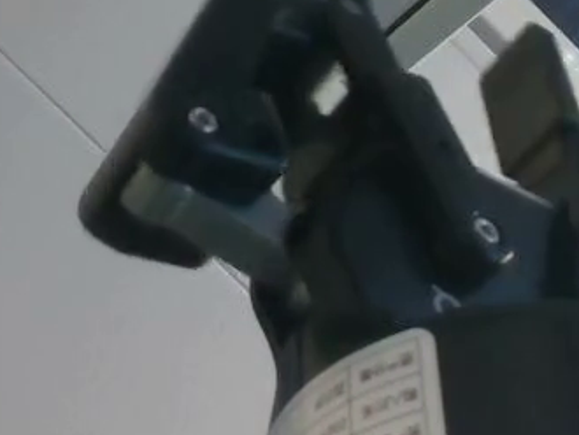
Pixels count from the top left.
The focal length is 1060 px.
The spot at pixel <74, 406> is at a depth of 1150 mm.
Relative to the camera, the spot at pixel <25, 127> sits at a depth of 1137 mm.
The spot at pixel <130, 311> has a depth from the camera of 1161 mm.
